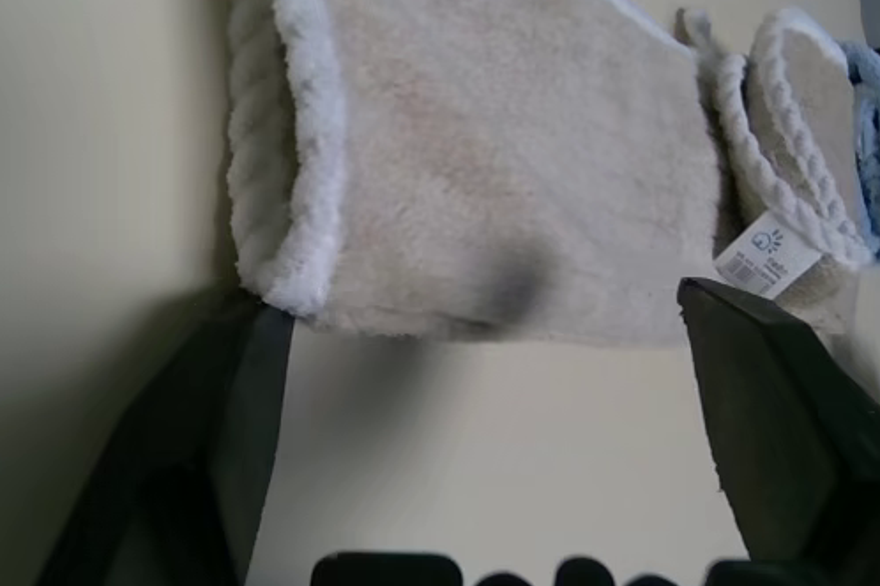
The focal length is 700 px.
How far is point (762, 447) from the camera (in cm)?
9.3
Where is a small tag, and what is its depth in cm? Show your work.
Pixel: (771, 256)
Edge pixels: (739, 235), (789, 285)
Span in the image = sqrt((789 - 739)**2 + (285 - 235)**2) = 71 px
Actual span ~ 2.7 cm
Depth = focal length * actual span / span in the image = 700 * 2.7 / 71 = 26.6 cm
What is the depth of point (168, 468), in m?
0.073
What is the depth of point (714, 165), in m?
0.279
